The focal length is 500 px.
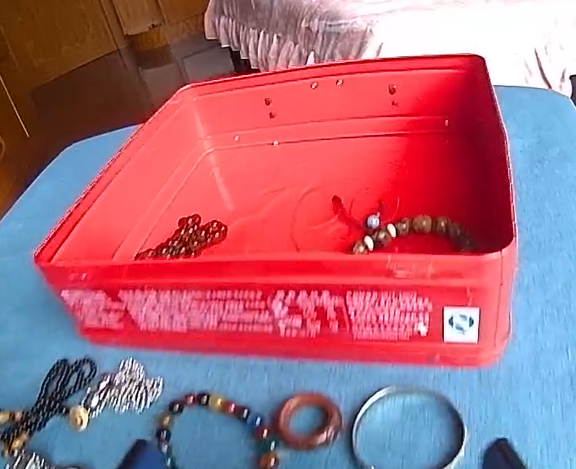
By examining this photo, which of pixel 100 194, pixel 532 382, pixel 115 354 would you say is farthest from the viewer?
pixel 100 194

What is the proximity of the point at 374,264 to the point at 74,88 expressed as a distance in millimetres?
3539

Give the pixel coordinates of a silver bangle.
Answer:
[407,435]

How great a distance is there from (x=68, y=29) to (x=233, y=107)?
146.79 inches

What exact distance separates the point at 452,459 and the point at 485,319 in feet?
0.195

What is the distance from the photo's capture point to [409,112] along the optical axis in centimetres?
38.3

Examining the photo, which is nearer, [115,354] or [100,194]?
[115,354]

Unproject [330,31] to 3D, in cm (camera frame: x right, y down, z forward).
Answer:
(8.6, -44.6, 103.0)

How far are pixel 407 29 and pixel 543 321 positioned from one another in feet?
2.706

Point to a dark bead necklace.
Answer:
(187, 238)

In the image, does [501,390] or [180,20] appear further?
[180,20]

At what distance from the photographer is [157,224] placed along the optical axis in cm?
37.5

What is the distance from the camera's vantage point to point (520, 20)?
0.938 meters

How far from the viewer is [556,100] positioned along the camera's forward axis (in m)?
0.412

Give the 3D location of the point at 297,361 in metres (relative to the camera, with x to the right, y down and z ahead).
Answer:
(0.004, 0.062, 0.241)

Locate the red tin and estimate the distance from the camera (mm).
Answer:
(289, 308), 219 mm

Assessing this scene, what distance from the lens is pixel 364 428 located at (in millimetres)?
203

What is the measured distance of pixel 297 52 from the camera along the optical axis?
1.234 metres

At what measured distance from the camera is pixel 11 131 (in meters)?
1.956

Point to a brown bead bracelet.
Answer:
(415, 234)

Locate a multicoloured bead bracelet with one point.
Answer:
[219, 451]

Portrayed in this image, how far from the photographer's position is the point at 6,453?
0.230 metres
